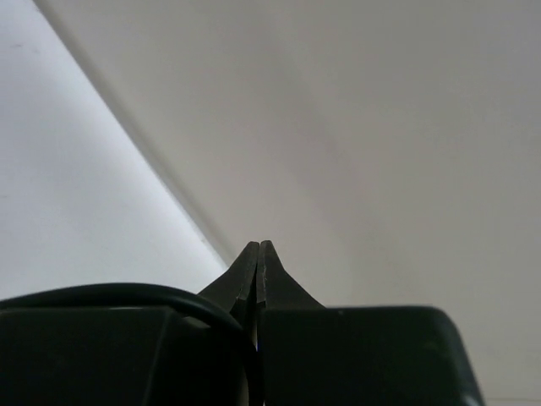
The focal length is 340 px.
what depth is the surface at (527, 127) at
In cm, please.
32.9 centimeters

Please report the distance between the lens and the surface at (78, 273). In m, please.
0.414 meters

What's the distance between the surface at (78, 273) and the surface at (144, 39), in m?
0.320 meters

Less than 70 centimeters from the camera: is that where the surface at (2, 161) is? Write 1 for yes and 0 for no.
1

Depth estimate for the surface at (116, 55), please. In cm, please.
48.4 centimeters

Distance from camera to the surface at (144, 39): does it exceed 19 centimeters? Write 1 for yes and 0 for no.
1

